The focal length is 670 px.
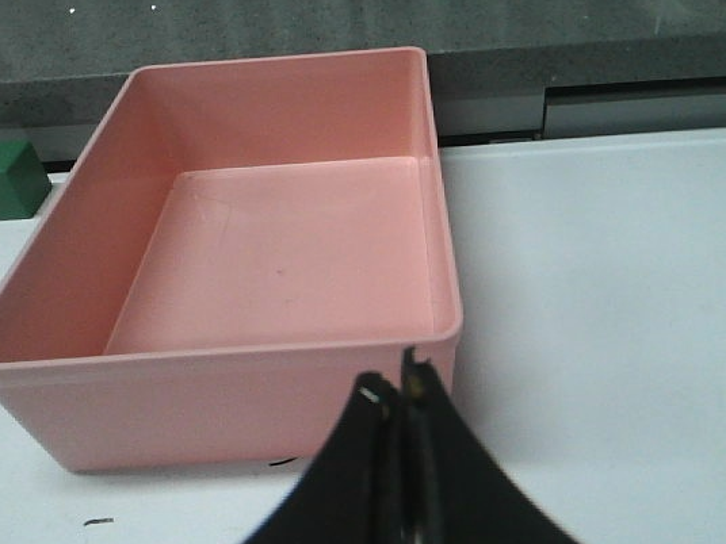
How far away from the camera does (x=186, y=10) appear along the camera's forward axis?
65.1cm

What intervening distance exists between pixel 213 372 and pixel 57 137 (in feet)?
1.26

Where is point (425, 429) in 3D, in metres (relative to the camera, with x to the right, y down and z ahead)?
(0.009, 0.021, 0.092)

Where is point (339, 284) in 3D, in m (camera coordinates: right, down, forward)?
(-0.017, 0.009, 0.477)

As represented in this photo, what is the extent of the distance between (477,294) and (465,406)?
9.3cm

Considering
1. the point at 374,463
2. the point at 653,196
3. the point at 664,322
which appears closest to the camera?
the point at 374,463

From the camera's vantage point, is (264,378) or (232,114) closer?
(264,378)

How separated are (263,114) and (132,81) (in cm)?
10.4

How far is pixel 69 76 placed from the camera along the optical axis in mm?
561

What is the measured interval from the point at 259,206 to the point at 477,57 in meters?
0.22

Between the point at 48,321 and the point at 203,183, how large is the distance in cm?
22.6

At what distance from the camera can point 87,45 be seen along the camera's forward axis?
0.61 metres

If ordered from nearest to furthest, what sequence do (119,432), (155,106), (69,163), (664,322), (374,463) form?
(374,463)
(119,432)
(664,322)
(155,106)
(69,163)

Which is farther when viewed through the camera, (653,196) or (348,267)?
(653,196)

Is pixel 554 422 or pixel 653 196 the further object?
pixel 653 196

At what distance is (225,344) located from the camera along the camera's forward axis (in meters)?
0.44

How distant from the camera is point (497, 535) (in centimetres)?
6.9

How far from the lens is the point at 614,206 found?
0.52 m

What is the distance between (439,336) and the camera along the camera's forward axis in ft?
0.99

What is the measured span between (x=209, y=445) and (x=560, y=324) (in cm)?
22.8

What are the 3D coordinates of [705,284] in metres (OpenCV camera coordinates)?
(0.231, 0.009, 0.447)

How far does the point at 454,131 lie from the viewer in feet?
1.99

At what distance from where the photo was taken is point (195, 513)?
0.36 metres
